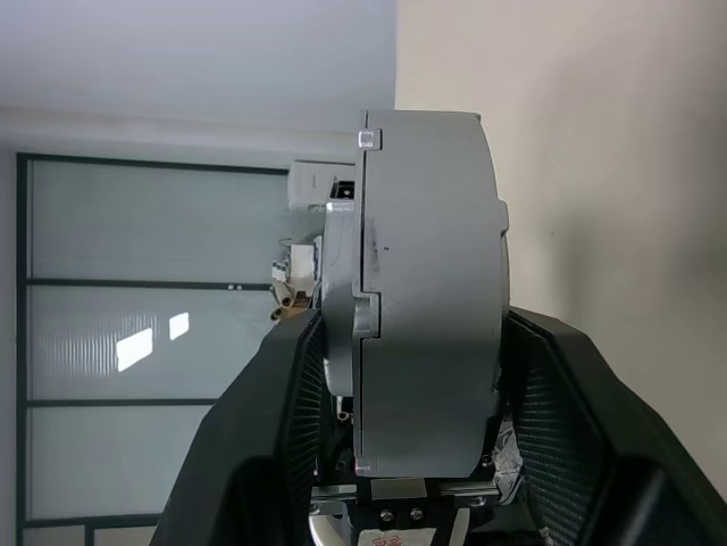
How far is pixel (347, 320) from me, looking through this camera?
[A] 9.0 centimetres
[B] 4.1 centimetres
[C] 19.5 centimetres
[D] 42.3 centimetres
[A]
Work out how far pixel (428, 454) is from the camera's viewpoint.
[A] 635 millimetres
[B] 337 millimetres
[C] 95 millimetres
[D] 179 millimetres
[C]
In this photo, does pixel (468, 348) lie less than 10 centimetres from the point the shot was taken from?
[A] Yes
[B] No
[A]
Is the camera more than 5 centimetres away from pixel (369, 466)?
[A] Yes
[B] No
[A]
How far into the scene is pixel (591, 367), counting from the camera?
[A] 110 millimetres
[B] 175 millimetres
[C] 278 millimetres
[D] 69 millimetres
[D]
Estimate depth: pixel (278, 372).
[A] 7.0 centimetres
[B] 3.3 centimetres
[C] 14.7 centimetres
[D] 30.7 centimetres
[A]
